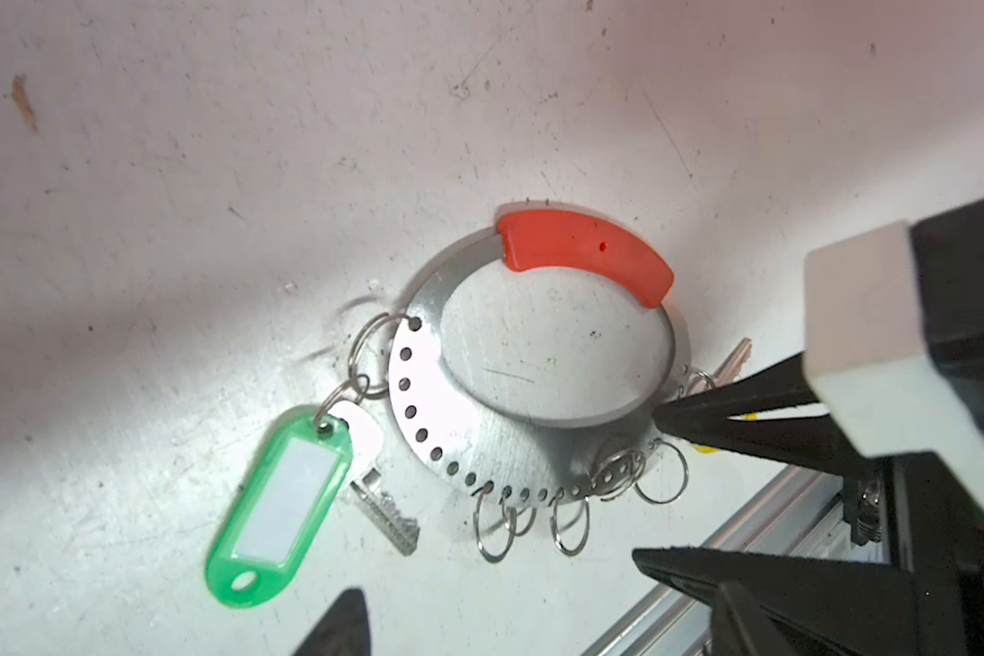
Operator: If I tell someone standing where the camera is to look left of the red curved segment located at x=550, y=237 to find the green tag located at x=293, y=484, is that correct advice?
Robot: yes
Operator: Suppose a coordinate system puts the green tag located at x=293, y=484 at a higher x than the red curved segment located at x=550, y=237. Toward which image side, right or left, does x increase?
Robot: left
